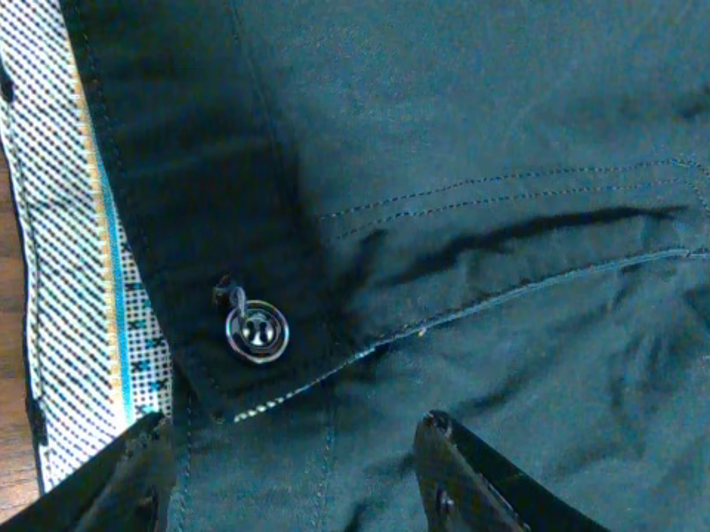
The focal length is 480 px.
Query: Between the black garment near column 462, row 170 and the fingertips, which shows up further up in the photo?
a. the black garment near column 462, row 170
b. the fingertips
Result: a. the black garment near column 462, row 170
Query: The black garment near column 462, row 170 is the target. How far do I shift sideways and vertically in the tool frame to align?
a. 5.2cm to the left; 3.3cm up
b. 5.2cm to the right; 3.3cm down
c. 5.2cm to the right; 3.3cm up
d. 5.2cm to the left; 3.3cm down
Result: c. 5.2cm to the right; 3.3cm up
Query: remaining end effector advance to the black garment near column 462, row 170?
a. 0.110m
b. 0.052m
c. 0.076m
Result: c. 0.076m
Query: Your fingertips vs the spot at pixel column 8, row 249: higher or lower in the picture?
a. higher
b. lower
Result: b. lower
